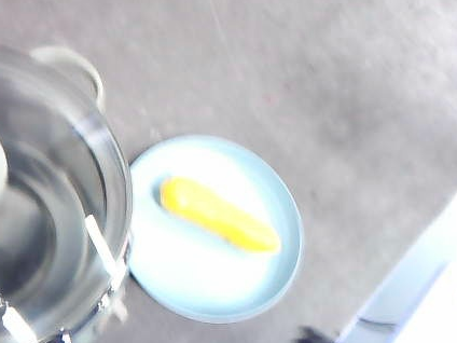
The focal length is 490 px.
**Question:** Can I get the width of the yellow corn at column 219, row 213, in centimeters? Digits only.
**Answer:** 3.6

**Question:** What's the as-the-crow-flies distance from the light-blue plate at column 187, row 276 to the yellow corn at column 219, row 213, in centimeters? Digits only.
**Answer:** 7.2

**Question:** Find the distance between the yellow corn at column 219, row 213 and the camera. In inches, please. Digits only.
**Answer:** 19.3

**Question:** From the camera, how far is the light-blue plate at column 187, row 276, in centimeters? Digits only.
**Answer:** 48.8

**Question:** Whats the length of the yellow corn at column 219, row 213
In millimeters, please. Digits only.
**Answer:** 138

